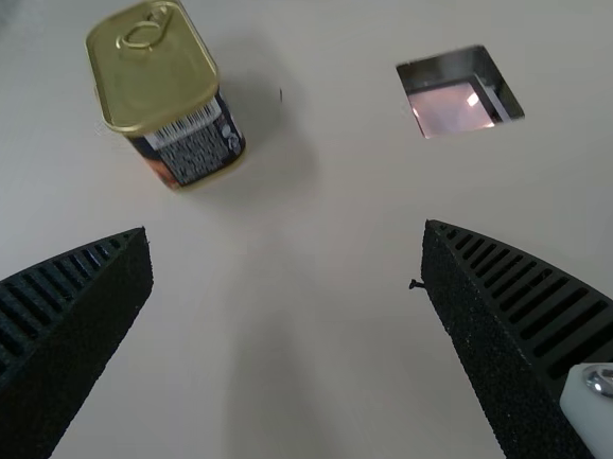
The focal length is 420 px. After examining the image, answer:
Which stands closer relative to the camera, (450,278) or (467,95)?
(450,278)

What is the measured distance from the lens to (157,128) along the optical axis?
0.19 meters

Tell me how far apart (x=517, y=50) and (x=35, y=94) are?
317mm

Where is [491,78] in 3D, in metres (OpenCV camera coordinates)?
(0.094, -0.076, 0.209)

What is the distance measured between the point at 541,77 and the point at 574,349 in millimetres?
176

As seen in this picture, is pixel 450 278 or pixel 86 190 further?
pixel 86 190

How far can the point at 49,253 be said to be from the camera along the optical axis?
222 millimetres

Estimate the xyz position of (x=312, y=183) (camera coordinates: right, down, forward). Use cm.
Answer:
(0.3, -2.1, 19.6)

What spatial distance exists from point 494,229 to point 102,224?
0.633 feet

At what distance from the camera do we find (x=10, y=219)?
243mm

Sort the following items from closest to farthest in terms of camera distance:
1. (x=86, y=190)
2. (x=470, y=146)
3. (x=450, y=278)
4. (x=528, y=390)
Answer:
(x=528, y=390) < (x=450, y=278) < (x=470, y=146) < (x=86, y=190)

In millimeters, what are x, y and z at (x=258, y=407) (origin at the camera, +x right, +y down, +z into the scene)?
(-18, 66, 154)

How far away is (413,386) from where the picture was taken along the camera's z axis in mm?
141

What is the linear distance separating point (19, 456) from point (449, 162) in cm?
17.5

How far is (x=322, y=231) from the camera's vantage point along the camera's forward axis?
18.2cm

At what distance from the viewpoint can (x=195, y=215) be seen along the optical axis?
20.7 centimetres

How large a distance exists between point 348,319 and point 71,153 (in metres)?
0.21

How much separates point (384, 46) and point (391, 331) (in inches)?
6.61

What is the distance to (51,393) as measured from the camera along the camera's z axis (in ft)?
0.25

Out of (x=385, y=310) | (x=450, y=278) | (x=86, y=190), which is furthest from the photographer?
(x=86, y=190)

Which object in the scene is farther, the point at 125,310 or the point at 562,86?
the point at 562,86

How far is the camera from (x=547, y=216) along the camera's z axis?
162 mm

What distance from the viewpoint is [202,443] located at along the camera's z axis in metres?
0.15
